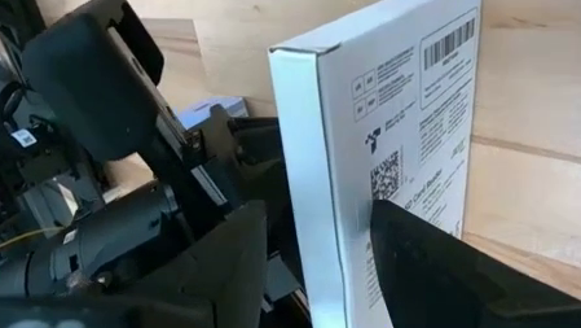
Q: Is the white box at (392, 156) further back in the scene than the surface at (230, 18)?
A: no
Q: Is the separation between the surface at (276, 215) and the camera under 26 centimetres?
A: yes
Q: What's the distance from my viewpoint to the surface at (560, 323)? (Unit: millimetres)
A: Somewhere near 46 millimetres.
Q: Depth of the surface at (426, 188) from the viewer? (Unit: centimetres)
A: It's roughly 13.3 centimetres from the lens.
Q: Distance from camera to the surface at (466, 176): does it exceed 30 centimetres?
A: no
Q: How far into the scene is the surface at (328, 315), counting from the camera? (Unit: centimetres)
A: Close to 11.7 centimetres.
